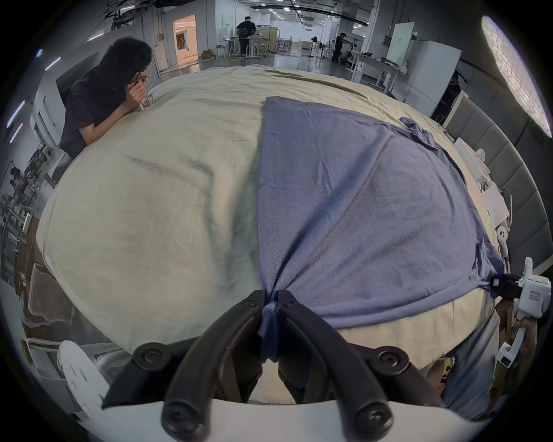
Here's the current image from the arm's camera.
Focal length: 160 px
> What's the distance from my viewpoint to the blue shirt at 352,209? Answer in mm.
Roughly 191 millimeters.
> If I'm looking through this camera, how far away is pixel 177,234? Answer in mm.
Around 161 millimeters.
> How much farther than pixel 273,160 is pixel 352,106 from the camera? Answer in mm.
158 millimeters behind.
